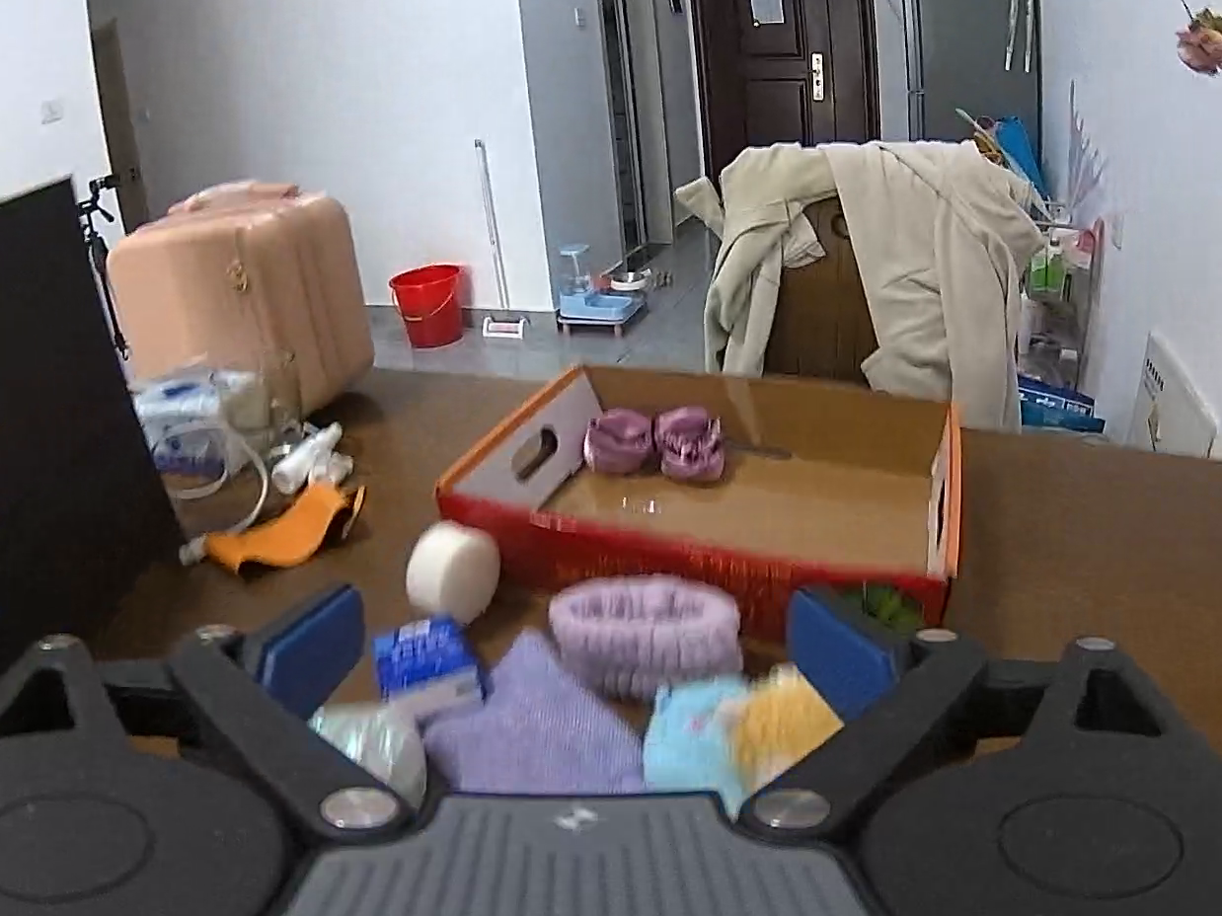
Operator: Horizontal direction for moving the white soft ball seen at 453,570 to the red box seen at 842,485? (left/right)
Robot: right
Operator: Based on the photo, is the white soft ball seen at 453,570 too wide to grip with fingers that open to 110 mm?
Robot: no
